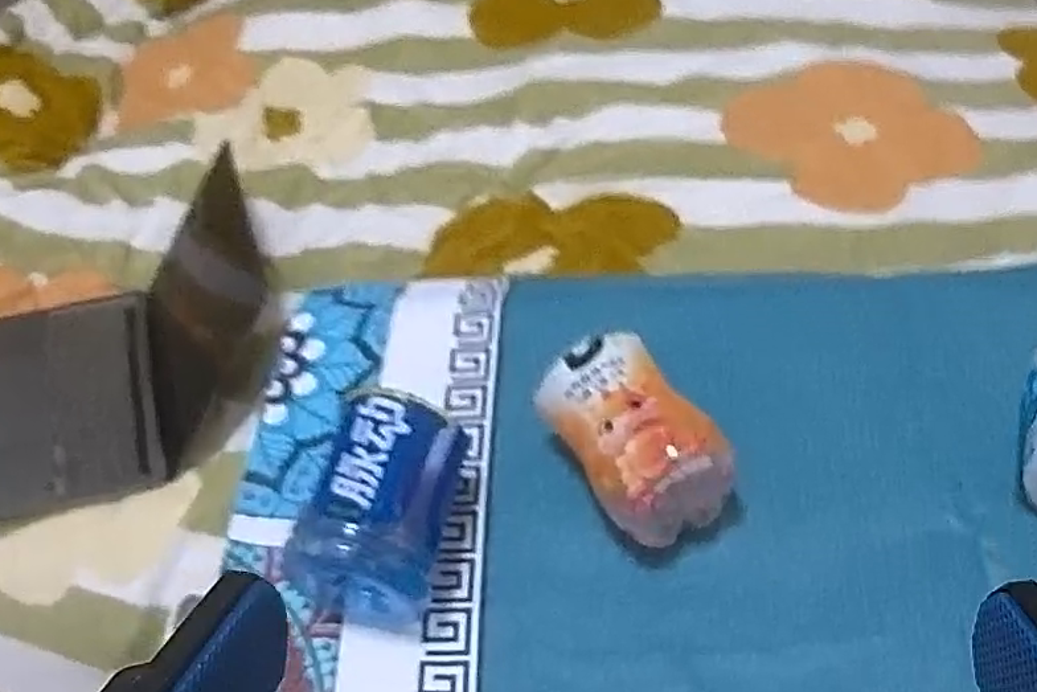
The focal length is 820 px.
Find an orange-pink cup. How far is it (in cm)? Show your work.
Pixel: (642, 439)
Edges: (570, 349), (704, 527)
Size in pixels = √((704 − 570)² + (527 − 349)²) = 223 px
Actual size ≈ 9.6 cm
Depth = focal length × actual size ÷ size in pixels = 820 × 9.6 ÷ 223 = 35.3 cm
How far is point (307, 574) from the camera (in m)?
0.302
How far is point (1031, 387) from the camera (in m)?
0.370
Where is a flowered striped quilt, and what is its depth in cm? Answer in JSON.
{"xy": [642, 135], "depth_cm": 86.4}
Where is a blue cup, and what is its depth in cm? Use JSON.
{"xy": [377, 512], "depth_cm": 30.1}
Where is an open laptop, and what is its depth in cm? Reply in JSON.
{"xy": [113, 387], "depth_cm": 66.2}
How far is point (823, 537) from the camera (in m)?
0.356
